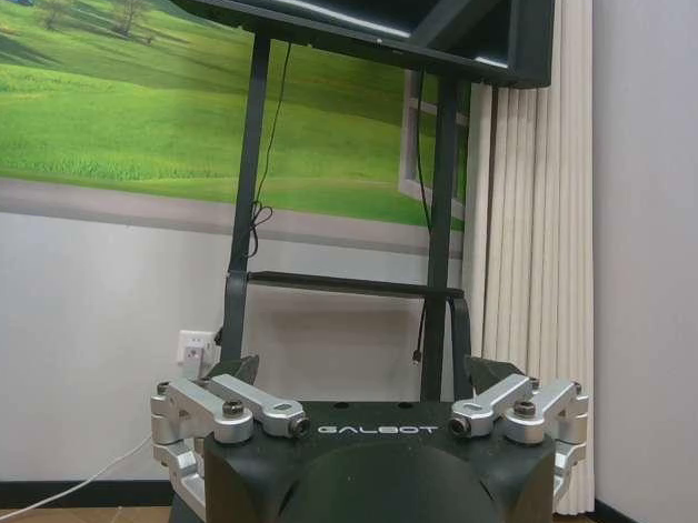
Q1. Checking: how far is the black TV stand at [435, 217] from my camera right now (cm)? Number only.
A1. 116.3

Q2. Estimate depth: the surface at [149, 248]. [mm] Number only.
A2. 1081

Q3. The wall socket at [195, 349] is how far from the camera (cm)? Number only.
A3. 107.2

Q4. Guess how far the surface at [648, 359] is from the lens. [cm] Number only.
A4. 106.8

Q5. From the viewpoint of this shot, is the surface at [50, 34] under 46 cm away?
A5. No.

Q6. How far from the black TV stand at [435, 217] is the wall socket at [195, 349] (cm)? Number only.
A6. 70.4

